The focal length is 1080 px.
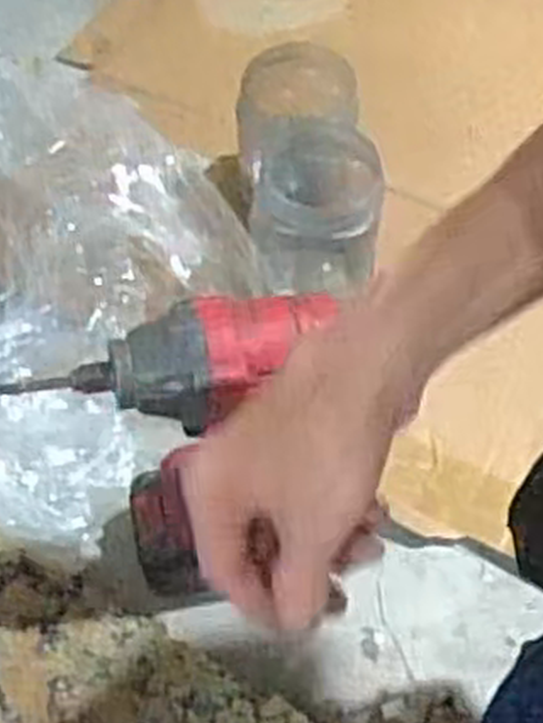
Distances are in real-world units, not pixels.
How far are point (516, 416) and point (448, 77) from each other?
392 mm

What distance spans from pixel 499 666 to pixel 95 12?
0.746 metres

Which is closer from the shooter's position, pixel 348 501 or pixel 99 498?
pixel 348 501

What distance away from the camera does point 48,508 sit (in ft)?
2.484

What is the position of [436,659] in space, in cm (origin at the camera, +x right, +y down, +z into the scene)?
(11.4, 20.6, 73.8)

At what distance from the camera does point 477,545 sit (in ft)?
2.534

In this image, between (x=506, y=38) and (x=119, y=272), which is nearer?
(x=119, y=272)

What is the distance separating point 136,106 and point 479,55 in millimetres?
340

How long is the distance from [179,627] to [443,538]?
0.202m

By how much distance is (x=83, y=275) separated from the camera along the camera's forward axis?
0.847 metres

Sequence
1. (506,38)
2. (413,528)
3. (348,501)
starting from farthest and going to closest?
(506,38) → (413,528) → (348,501)

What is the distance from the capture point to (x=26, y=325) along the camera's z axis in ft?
2.752

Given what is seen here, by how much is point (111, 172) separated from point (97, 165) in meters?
0.016

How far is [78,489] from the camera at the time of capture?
2.552 feet

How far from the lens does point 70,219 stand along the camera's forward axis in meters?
0.857

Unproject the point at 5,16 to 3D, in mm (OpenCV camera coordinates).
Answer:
(-259, -334, 1068)

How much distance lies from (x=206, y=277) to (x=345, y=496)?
1.439ft

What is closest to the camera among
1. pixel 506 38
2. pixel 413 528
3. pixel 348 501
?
pixel 348 501

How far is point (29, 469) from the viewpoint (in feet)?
2.526

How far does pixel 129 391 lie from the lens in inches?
22.10

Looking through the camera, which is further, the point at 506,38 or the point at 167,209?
the point at 506,38

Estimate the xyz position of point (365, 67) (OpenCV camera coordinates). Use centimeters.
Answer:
(8.8, -27.8, 106.0)

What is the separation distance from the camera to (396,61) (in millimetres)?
1060
